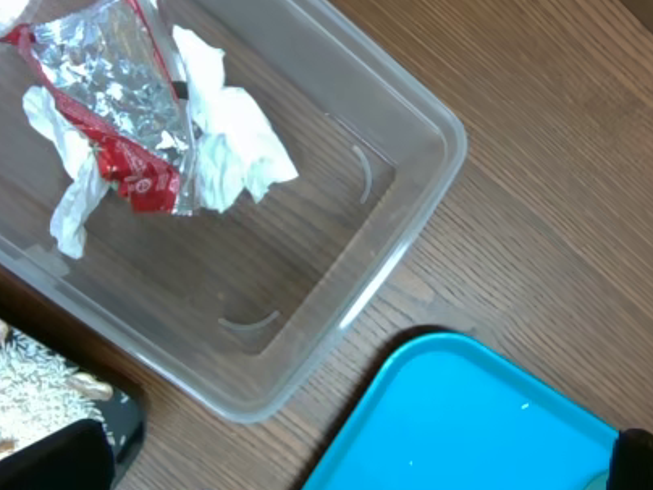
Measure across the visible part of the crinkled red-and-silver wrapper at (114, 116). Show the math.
True size ≈ 10.8 cm
Edges: (78, 12), (147, 210)
Size in pixels = √((147 - 78)² + (210 - 12)²) = 210 px
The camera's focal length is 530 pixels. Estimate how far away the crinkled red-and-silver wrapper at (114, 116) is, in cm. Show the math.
Depth = focal length · true size / size in pixels = 530 · 10.8 / 210 = 27.3 cm
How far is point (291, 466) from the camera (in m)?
0.35
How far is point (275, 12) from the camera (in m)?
0.27
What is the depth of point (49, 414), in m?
0.31
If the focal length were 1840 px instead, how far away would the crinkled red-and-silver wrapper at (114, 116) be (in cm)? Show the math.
Depth = focal length · true size / size in pixels = 1840 · 10.8 / 210 = 94.6 cm
